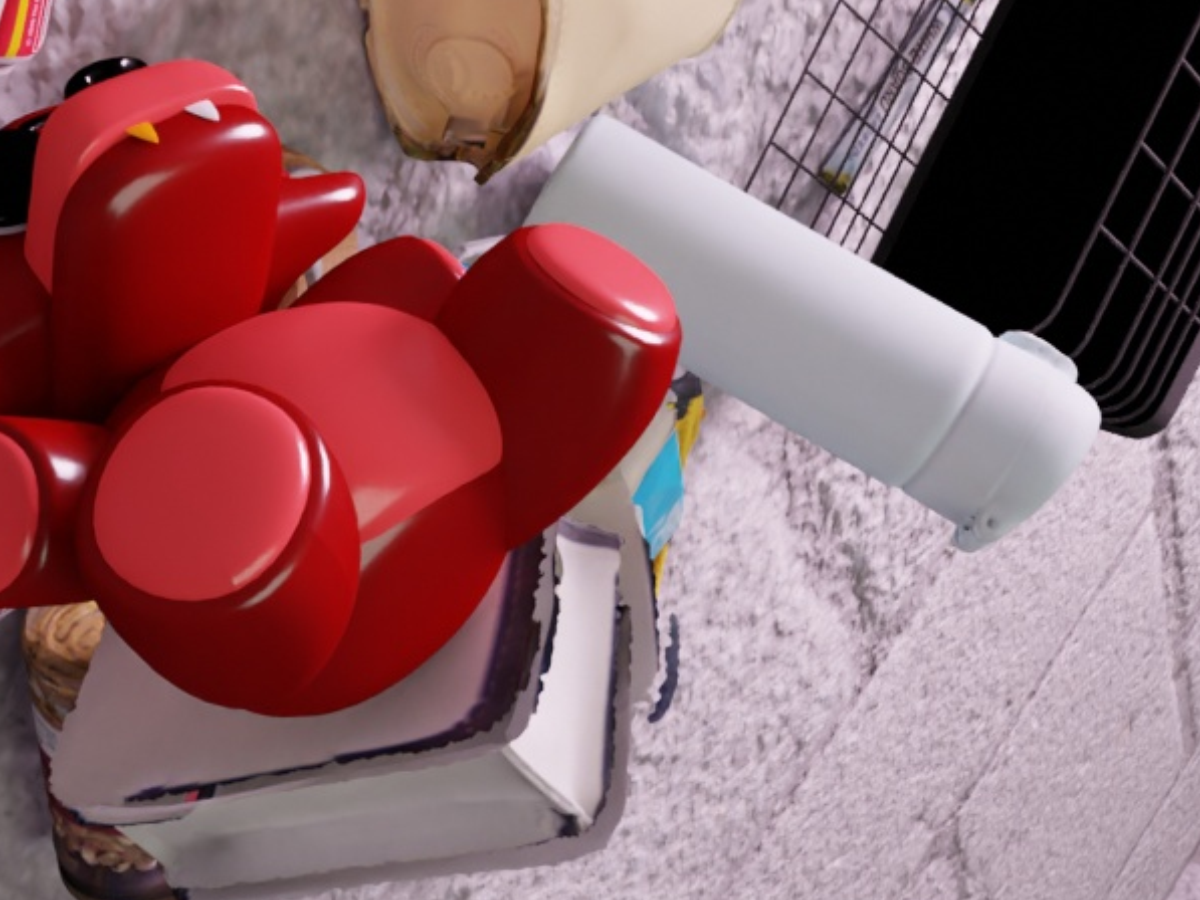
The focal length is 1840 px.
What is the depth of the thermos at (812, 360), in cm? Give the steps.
Opposite edges: (558, 161), (1062, 484)
Physical size across the line of sight ≈ 21.2 cm
Size in the image = sqrt((1062 - 558)^2 + (484 - 161)^2) = 599 px
Distance = focal length * physical size / size in the image = 1840 * 21.2 / 599 = 65.1 cm
